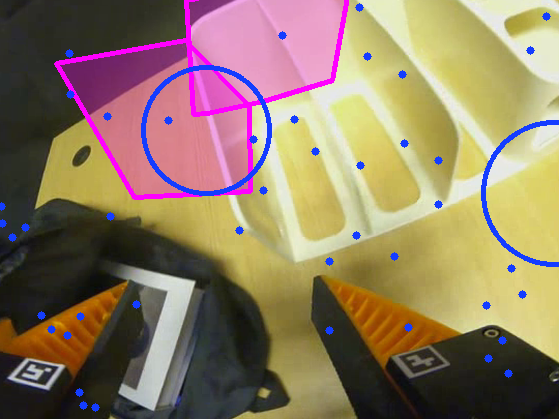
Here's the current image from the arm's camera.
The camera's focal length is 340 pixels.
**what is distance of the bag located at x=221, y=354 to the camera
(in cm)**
~25.9cm

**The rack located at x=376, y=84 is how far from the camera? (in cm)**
~36.7cm

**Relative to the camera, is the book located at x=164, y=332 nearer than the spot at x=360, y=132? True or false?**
True

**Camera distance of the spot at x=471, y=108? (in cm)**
~30.5cm

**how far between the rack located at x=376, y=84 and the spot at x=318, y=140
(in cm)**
~11.0cm

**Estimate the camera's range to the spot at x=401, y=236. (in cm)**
~28.2cm

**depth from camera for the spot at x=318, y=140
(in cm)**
~37.1cm

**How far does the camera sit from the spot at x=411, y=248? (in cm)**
~27.3cm

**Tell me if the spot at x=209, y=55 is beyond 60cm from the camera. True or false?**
False

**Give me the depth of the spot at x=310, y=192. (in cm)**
~34.4cm

